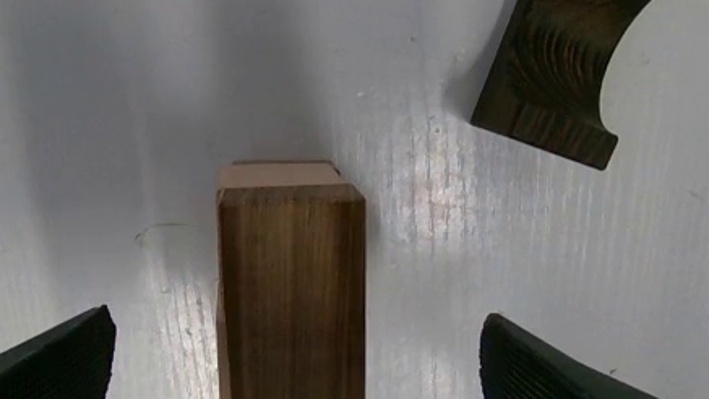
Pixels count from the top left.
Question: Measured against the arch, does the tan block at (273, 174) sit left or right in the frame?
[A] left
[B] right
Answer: A

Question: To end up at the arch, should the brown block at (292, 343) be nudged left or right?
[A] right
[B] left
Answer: A

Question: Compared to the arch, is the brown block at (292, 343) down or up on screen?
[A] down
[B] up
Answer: A

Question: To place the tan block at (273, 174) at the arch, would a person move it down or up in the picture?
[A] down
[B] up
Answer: B

